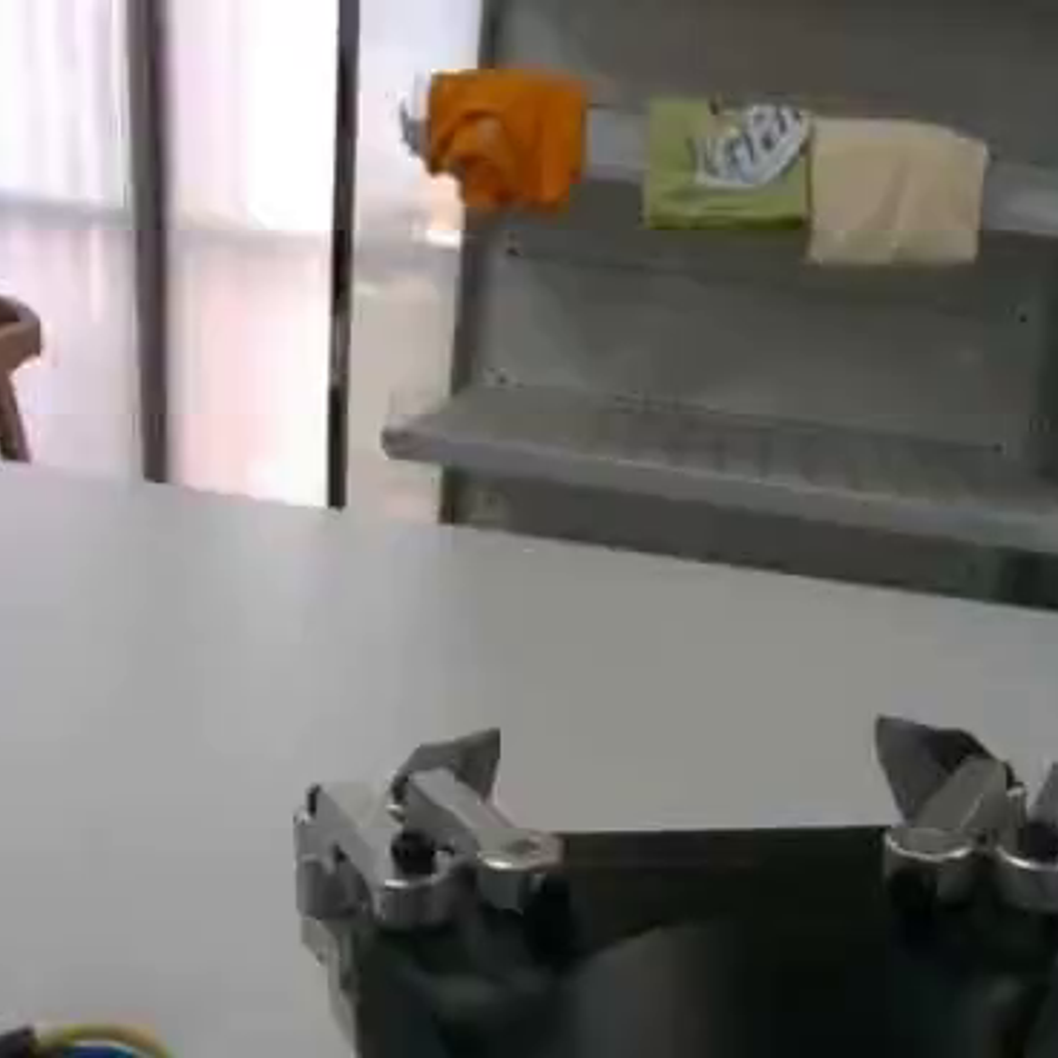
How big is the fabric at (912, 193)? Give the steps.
Real size ~ 19.1 cm
Endpoints: (810, 190), (980, 195)
Size in pixels = sqrt((980 - 810)**2 + (195 - 190)**2) = 170 px
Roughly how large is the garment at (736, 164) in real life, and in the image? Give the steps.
Real size ~ 17.9 cm
Endpoints: (648, 162), (806, 166)
Size in pixels = sqrt((806 - 648)**2 + (166 - 162)**2) = 158 px
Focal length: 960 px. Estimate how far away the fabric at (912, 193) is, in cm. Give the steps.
Depth = focal length * real size / size in pixels = 960 * 19.1 / 170 = 107.9 cm
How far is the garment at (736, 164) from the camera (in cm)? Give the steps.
Depth = focal length * real size / size in pixels = 960 * 17.9 / 158 = 108.8 cm
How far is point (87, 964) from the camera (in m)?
0.249
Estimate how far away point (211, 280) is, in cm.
181.8
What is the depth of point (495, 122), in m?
1.076
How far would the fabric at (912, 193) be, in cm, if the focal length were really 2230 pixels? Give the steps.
Depth = focal length * real size / size in pixels = 2230 * 19.1 / 170 = 250.5 cm
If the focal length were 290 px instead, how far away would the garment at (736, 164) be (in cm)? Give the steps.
Depth = focal length * real size / size in pixels = 290 * 17.9 / 158 = 32.9 cm
